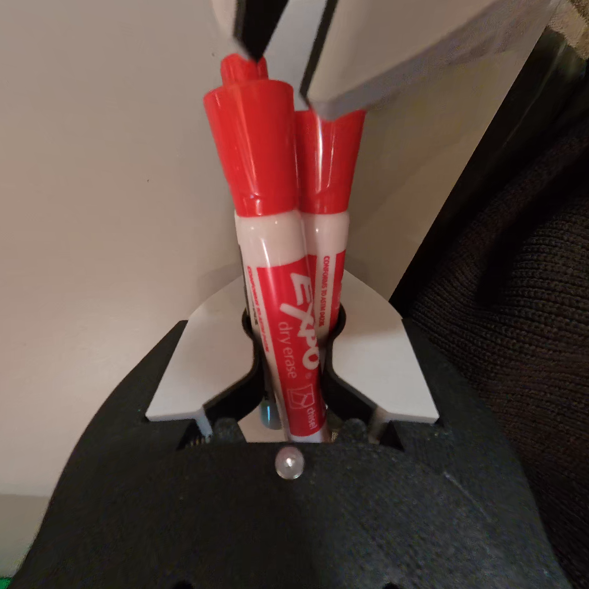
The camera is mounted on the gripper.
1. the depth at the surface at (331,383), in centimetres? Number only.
7.4
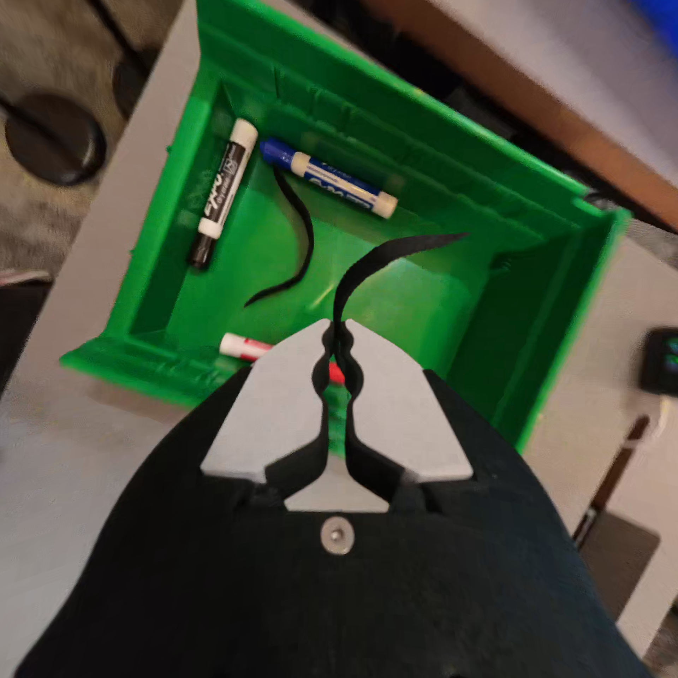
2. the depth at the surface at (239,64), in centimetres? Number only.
17.9
